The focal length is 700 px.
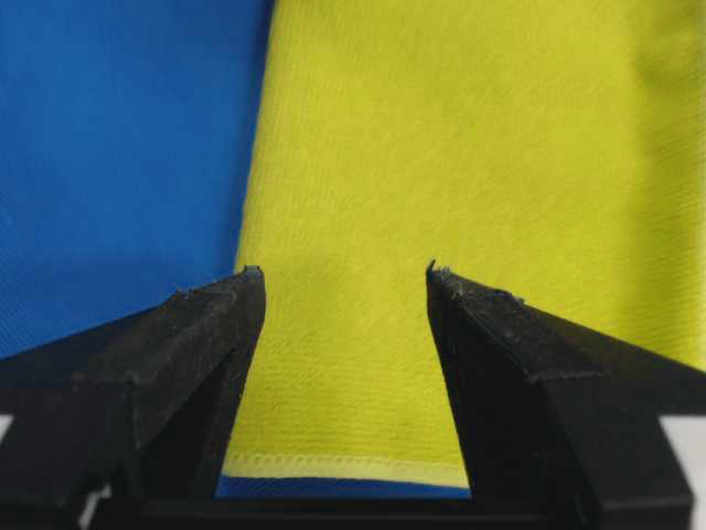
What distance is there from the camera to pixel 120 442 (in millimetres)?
89

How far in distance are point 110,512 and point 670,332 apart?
16.2 cm

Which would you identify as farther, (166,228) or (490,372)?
(166,228)

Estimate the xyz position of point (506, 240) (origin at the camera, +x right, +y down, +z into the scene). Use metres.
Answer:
(0.048, -0.006, 0.203)

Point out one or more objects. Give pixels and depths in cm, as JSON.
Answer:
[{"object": "towel", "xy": [462, 166], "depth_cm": 20.8}]

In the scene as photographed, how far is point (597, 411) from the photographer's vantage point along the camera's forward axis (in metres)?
0.089

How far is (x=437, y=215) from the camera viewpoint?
20.5 cm

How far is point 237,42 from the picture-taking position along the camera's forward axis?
21.6cm

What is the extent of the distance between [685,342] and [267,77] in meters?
0.141

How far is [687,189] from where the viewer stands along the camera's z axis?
20.3 cm

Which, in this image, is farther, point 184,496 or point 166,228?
point 166,228

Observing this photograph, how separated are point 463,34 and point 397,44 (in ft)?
0.069

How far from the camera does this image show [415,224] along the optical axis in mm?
204

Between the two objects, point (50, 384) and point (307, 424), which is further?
point (307, 424)

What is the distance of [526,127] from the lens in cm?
21.1

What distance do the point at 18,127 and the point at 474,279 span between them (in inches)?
5.64

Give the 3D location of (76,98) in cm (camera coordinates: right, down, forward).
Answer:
(-8.0, -4.9, 21.2)

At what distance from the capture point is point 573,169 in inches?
8.20
